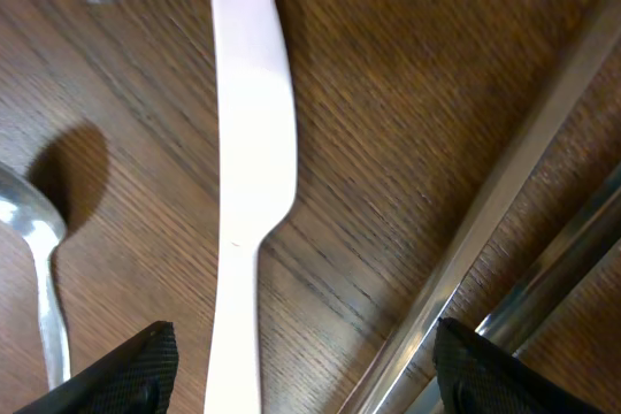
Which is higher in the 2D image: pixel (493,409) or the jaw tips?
the jaw tips
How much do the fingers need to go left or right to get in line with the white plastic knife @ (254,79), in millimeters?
14 left
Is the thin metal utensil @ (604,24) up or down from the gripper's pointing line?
up
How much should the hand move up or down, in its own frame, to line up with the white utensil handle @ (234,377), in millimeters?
43 down
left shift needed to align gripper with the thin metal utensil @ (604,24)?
nope
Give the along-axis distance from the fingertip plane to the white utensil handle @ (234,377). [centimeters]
2.4
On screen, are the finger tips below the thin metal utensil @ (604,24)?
yep
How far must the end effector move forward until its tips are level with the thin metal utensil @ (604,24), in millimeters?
27
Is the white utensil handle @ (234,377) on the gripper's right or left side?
left
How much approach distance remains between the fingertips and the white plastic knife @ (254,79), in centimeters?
3.4
